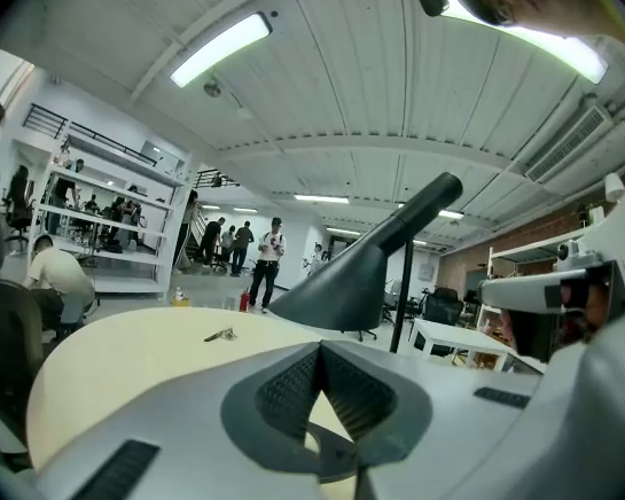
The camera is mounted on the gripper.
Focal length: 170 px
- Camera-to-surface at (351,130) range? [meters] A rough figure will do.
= 2.1
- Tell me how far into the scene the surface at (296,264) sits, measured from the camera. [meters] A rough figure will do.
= 5.1
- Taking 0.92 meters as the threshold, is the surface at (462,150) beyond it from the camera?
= yes
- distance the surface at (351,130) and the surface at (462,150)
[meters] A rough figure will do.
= 1.5
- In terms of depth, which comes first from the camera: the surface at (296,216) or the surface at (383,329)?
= surface at (383,329)
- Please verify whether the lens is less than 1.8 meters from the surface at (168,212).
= no
